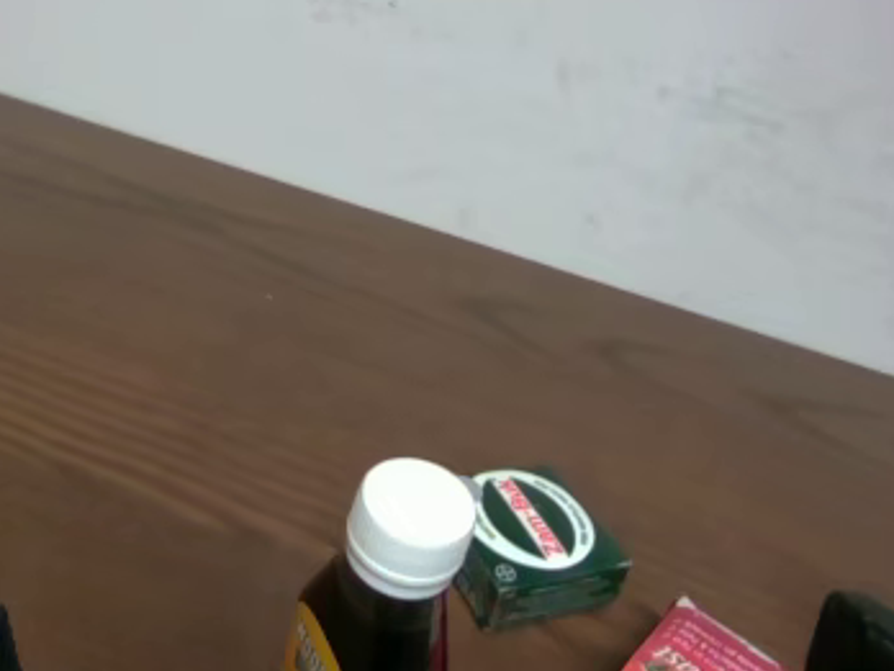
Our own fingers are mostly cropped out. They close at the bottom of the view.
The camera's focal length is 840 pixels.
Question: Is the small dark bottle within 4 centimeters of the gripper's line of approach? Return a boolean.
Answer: false

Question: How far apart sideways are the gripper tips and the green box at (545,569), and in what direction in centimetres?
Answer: 5.8 right

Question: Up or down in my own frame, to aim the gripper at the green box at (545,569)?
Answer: down

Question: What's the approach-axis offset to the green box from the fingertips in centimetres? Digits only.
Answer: 17.4

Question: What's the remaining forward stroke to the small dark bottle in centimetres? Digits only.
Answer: 8.1

